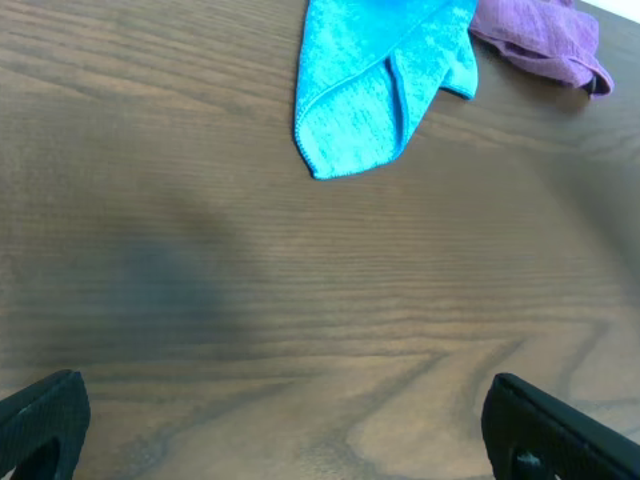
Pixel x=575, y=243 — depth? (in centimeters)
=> 42.8
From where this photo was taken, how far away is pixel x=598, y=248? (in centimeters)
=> 44.2
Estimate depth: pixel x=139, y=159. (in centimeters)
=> 24.7
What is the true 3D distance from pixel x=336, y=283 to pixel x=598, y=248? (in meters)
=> 0.307
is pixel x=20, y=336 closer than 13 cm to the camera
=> No
